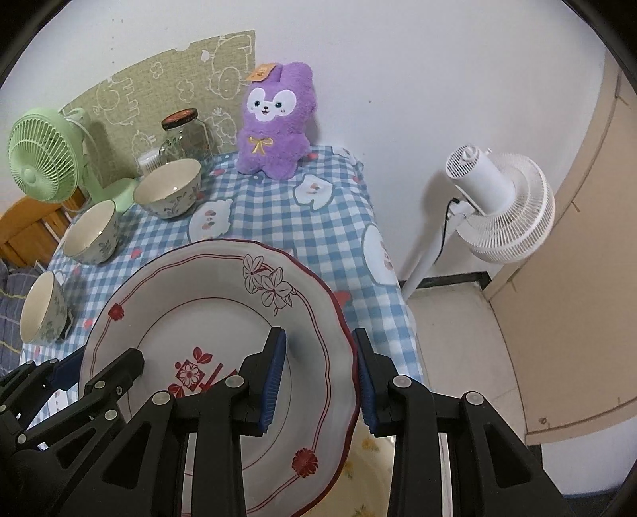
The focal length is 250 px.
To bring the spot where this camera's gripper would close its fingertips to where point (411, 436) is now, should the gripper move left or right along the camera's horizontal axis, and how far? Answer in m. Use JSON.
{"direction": "right", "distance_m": 0.024}

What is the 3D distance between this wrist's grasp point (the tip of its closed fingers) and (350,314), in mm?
141

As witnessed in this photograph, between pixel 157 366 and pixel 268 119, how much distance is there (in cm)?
37.8

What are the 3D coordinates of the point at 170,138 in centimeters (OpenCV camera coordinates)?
(-26.2, -24.2, 33.3)

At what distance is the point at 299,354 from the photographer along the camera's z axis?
0.113 meters

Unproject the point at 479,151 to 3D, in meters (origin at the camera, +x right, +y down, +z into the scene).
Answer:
(0.312, -0.233, 0.352)

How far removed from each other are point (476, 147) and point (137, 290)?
553mm

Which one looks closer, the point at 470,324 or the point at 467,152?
the point at 467,152

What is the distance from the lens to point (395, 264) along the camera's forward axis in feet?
3.024

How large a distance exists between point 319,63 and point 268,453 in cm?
53.7

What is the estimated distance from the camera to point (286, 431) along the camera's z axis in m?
0.097

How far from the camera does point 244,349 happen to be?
0.418ft

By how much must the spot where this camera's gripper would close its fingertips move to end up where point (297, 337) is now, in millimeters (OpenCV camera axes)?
(-10, -5, -13)

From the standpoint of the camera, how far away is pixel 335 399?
8.8 cm

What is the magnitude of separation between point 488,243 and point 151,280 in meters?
0.568

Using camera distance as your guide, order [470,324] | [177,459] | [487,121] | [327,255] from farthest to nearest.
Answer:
[470,324]
[487,121]
[327,255]
[177,459]

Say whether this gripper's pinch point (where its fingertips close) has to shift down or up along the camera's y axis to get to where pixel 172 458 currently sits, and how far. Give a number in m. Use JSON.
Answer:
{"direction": "down", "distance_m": 0.018}

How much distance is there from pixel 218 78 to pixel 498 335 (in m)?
1.455

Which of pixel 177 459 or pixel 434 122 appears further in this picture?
pixel 434 122

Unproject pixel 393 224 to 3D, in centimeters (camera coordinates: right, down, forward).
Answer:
(24.1, -15.3, 72.9)

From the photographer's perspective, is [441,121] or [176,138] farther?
[441,121]

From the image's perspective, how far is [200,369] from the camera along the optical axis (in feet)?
0.402

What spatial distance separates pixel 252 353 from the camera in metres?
0.126

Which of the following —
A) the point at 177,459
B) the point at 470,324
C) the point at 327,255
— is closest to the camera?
the point at 177,459

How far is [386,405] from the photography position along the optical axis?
0.230 feet

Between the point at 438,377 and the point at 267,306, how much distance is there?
3.377ft

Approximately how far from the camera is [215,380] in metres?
0.119
